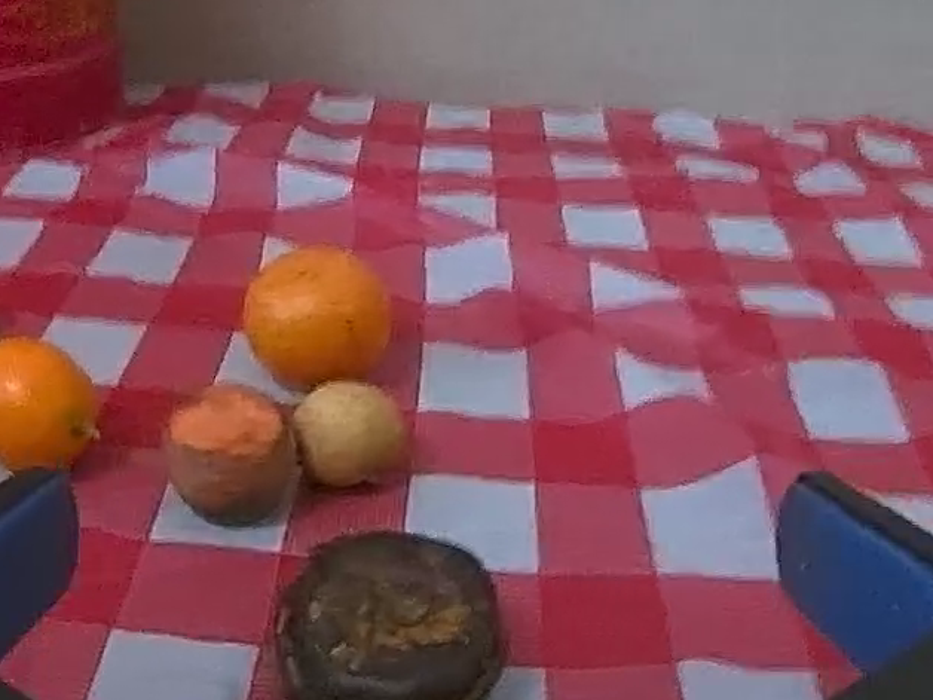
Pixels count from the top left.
### Can I get the width of the brownish round fruit located at x=225, y=442?
0.028 metres

### Estimate the distance that separates the dark brown round fruit located at x=389, y=623 and the orange located at x=315, y=308.
0.114 metres

### In terms of distance to the camera, which is greater: the dark brown round fruit located at x=389, y=623 or the brownish round fruit located at x=225, y=442?
The brownish round fruit

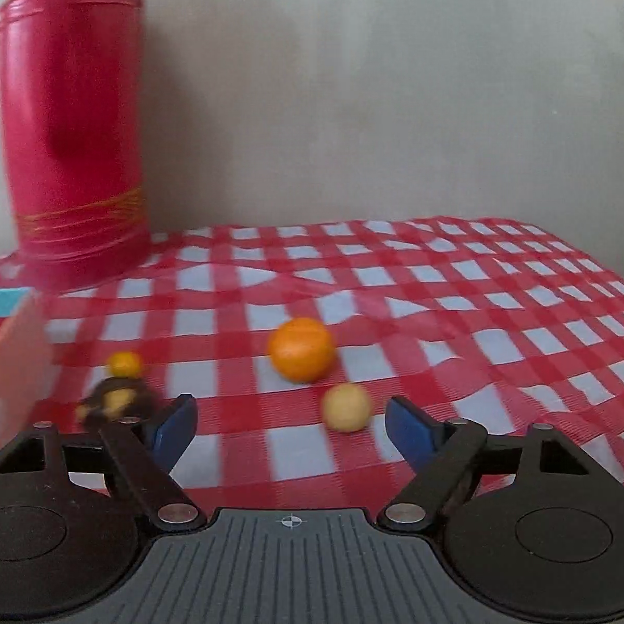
### Can I get the width of the orange located at x=302, y=348?
0.037 metres

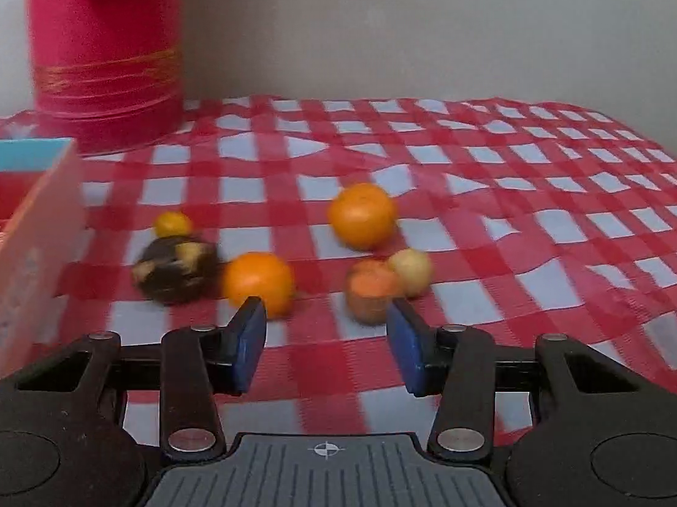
### Can I get the width of the small orange located at x=362, y=215?
0.037 metres

